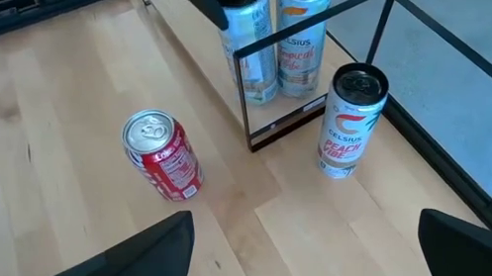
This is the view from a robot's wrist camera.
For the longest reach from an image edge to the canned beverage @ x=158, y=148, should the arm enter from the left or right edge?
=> right
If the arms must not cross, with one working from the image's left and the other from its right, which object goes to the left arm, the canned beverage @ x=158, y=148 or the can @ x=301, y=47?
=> the canned beverage
